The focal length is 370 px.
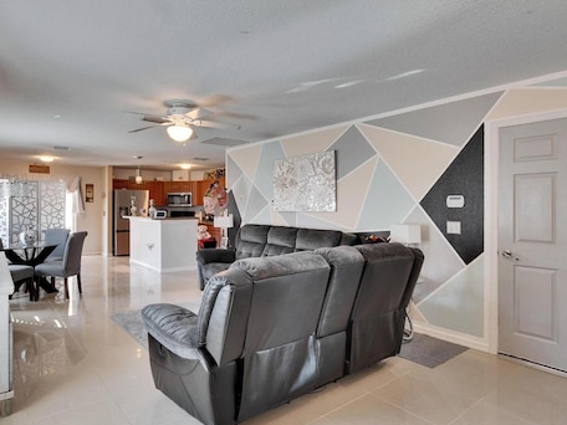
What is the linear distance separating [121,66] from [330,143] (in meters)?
3.03

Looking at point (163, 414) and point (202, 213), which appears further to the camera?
point (202, 213)

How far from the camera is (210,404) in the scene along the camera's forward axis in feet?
6.65

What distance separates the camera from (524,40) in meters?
2.70

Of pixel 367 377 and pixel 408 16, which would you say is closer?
pixel 408 16

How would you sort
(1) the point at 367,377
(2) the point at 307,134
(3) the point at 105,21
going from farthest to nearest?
(2) the point at 307,134
(1) the point at 367,377
(3) the point at 105,21

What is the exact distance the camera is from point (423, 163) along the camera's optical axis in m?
4.17

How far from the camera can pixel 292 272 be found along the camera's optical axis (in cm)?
218

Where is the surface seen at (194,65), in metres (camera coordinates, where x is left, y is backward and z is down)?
(0.70, -2.86, -1.15)

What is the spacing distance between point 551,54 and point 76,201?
973 cm

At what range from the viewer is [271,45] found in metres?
2.58

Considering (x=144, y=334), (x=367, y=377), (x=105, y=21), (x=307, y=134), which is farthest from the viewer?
(x=307, y=134)

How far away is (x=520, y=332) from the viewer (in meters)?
3.57

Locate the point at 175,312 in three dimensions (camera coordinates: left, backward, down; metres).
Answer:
(0.72, -2.42, 0.66)

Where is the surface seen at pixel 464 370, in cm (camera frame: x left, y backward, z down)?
(-146, -328, 130)

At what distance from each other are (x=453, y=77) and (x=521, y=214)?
134cm

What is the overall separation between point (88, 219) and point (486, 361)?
366 inches

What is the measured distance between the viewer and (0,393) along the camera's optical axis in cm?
213

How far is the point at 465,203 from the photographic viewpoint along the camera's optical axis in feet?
12.7

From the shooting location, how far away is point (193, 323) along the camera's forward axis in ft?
7.46

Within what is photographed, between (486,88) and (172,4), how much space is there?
2.99 m

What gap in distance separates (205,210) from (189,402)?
21.4ft

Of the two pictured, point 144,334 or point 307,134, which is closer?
point 144,334
